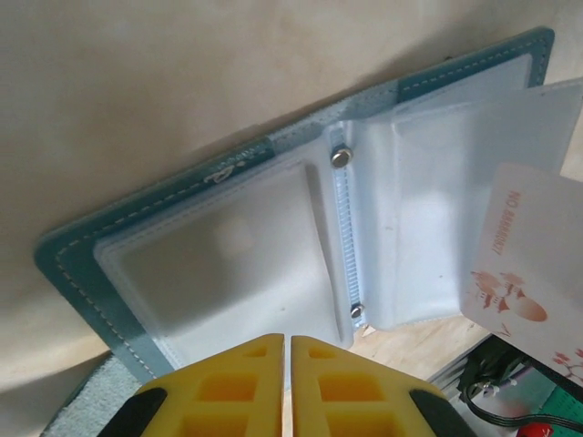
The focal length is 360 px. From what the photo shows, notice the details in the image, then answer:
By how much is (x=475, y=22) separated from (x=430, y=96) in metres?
0.03

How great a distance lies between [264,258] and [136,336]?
39mm

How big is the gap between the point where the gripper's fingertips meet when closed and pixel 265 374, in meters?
0.02

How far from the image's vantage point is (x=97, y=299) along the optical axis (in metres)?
0.08

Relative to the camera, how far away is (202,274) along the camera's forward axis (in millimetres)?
92

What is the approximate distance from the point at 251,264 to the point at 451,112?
65 mm

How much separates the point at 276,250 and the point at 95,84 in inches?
2.29

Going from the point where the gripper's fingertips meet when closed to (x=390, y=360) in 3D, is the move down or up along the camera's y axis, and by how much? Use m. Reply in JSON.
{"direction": "down", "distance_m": 0.045}

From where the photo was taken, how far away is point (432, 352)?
234 mm

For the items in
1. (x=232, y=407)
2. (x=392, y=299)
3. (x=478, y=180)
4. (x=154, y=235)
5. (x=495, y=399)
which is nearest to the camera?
(x=232, y=407)

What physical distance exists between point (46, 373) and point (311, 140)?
0.09 metres

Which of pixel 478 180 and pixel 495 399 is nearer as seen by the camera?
pixel 478 180

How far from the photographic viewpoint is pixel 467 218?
114 mm

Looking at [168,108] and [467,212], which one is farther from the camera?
[467,212]

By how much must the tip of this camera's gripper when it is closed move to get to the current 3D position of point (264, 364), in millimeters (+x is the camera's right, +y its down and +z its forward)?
(-5, -4, -19)

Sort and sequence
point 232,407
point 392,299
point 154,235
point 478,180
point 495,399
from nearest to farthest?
point 232,407 → point 154,235 → point 478,180 → point 392,299 → point 495,399

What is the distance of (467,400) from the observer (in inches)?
12.30

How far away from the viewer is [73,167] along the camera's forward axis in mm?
71

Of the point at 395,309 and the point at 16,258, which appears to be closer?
the point at 16,258

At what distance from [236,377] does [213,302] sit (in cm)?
2.9

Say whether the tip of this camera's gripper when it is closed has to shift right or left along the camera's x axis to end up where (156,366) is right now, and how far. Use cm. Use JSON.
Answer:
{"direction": "left", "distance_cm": 3.7}

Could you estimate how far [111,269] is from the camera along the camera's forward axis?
8.0cm

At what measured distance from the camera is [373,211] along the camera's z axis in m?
0.11

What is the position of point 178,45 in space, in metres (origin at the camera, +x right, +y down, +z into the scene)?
(-0.021, -0.035, 0.071)

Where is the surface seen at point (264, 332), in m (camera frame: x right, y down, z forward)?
(-0.007, 0.035, 0.114)

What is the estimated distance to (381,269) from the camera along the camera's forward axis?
0.12 metres

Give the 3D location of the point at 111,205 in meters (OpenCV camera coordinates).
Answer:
(-0.038, -0.004, 0.079)
